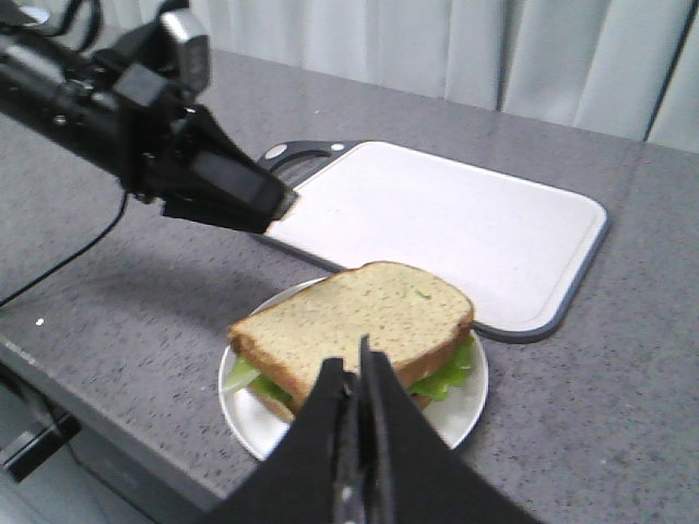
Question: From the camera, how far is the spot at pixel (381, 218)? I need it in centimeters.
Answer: Around 54.6 centimeters

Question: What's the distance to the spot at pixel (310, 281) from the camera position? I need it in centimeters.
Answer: Around 45.8 centimeters

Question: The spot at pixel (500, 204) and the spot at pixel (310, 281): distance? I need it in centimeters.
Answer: Around 23.0 centimeters

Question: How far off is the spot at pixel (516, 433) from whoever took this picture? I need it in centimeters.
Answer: Around 35.2 centimeters

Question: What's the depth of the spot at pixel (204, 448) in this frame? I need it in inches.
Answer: Around 13.7 inches

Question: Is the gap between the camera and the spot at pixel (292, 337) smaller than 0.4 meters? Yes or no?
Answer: Yes

